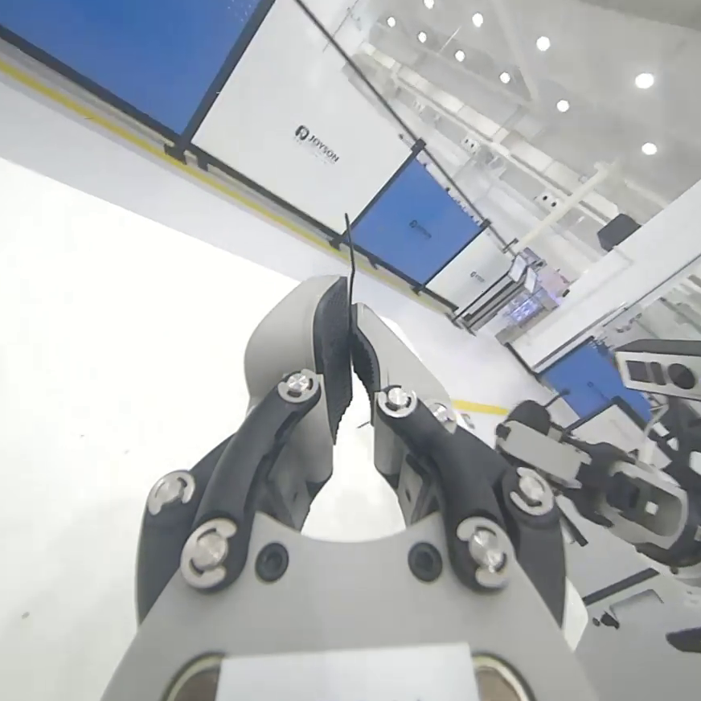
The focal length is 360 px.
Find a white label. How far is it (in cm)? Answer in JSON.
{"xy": [416, 674], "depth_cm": 4.9}
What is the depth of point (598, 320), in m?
3.890
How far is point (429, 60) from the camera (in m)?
6.054
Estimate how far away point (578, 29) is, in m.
4.108
